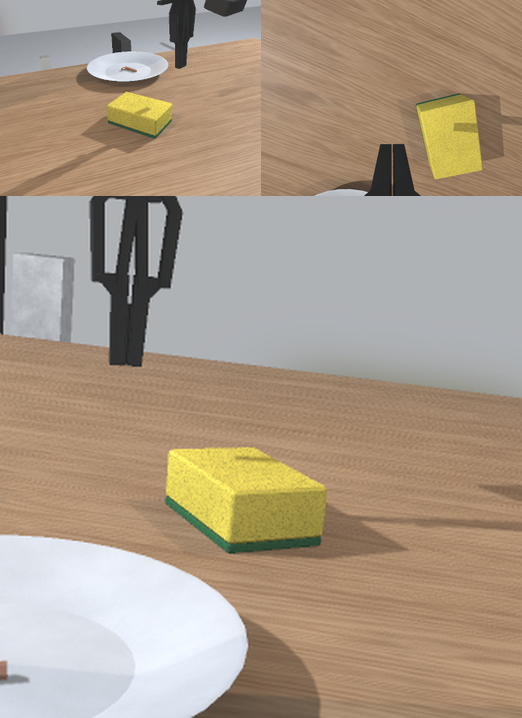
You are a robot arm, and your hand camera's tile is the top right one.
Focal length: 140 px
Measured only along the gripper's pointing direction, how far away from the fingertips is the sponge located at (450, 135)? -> 6.0 cm
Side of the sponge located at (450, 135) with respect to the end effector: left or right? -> Right
